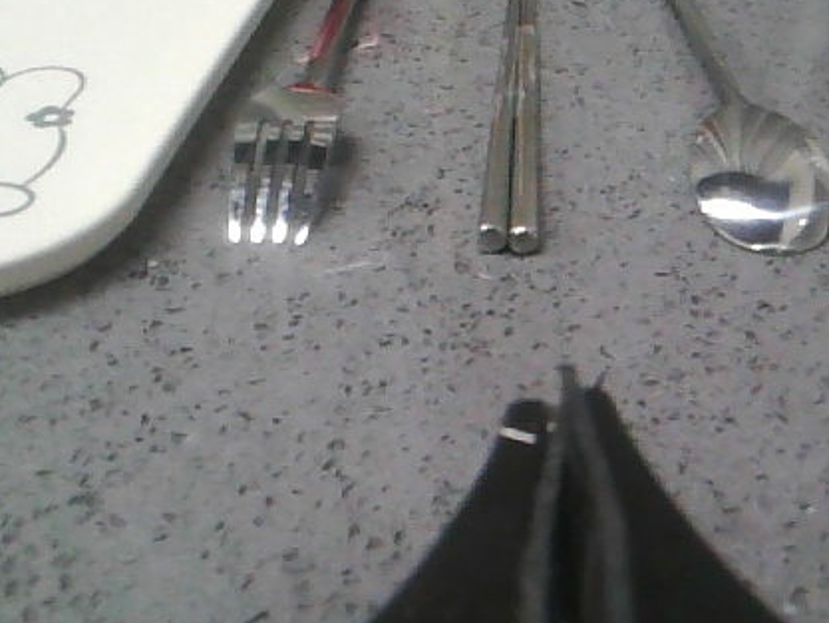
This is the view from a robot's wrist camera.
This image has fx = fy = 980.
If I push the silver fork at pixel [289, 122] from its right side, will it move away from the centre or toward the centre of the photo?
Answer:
away from the centre
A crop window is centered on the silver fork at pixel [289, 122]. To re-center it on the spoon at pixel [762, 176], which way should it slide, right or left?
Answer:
right
